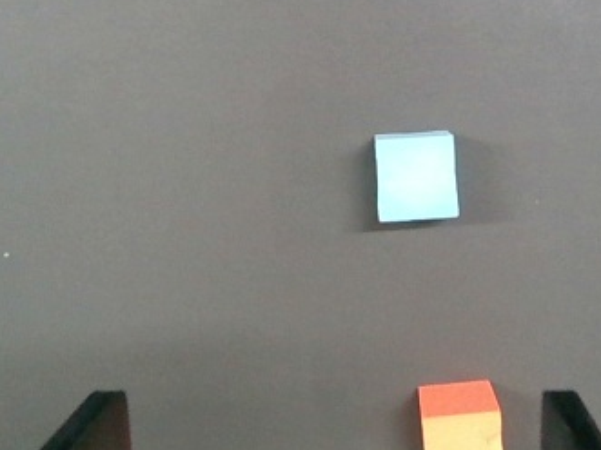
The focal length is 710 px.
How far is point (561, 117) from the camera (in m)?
0.571
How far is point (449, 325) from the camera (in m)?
0.588
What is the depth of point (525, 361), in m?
0.590
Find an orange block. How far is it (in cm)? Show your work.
Position in the image: (458, 410)
Edges: (424, 441), (500, 433)
Apparent size = √((500 - 424)² + (441 - 433)²) = 76 px
Actual size ≈ 5.8 cm
Depth = focal length × actual size / apparent size = 710 × 5.8 / 76 = 54.2 cm
